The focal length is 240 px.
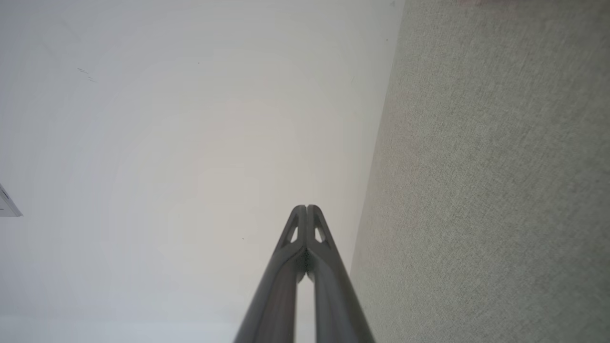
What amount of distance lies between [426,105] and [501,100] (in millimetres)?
83

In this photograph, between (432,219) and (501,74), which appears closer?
(501,74)

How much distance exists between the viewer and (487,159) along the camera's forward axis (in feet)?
0.483

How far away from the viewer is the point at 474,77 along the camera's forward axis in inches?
6.16

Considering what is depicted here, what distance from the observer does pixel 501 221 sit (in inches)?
5.46

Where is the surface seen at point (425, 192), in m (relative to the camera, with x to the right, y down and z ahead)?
(0.110, 0.003, 0.216)

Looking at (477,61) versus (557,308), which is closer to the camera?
(557,308)

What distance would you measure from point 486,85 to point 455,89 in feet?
0.097

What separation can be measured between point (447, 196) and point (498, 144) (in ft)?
0.182

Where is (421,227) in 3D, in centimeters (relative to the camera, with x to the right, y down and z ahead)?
(11.0, 3.7, 22.3)

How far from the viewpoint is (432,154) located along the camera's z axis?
20.5 cm

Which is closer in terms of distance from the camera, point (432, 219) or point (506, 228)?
point (506, 228)

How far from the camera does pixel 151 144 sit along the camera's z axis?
1.602 feet

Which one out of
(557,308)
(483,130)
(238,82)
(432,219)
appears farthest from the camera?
(238,82)

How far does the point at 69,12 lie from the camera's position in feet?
1.231

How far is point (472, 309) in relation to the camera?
0.529 feet

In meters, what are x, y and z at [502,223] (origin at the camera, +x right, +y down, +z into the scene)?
(0.118, 0.021, 0.139)

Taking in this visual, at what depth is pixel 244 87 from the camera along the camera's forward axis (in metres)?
0.459

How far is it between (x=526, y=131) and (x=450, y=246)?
0.317ft

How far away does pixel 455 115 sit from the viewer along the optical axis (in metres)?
0.175

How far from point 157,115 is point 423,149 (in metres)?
0.493

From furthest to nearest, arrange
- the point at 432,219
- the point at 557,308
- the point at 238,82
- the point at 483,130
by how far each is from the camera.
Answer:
1. the point at 238,82
2. the point at 432,219
3. the point at 483,130
4. the point at 557,308

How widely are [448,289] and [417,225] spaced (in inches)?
2.47
